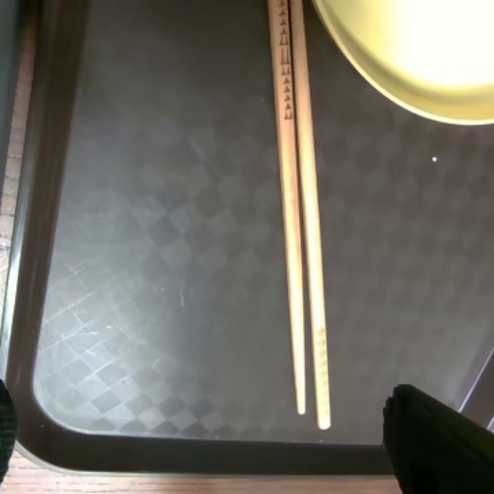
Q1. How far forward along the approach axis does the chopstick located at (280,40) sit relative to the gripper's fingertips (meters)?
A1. ~0.130 meters.

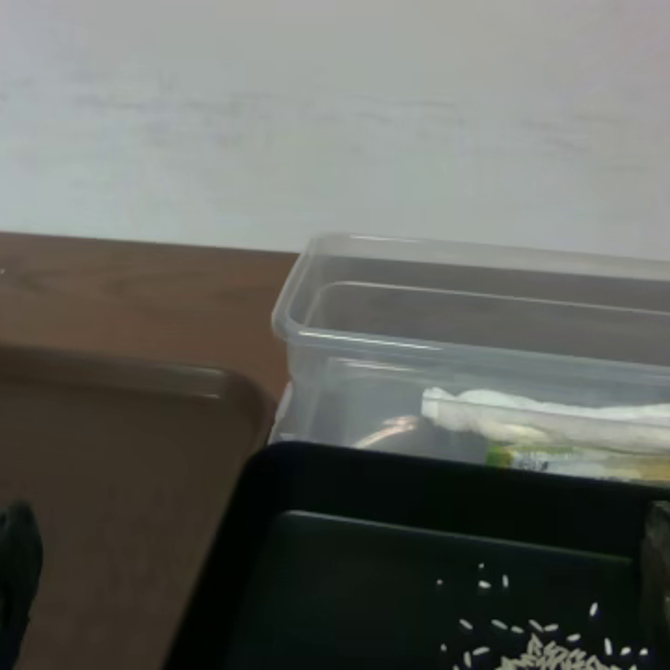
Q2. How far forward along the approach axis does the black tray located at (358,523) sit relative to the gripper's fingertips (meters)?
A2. ~0.175 meters.

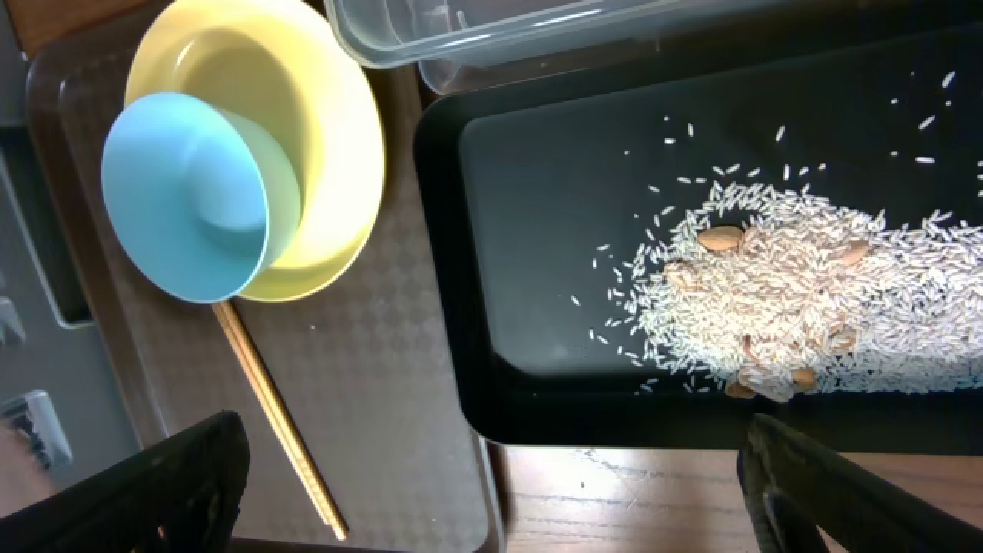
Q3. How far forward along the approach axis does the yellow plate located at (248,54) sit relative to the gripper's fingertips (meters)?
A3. ~0.253 meters.

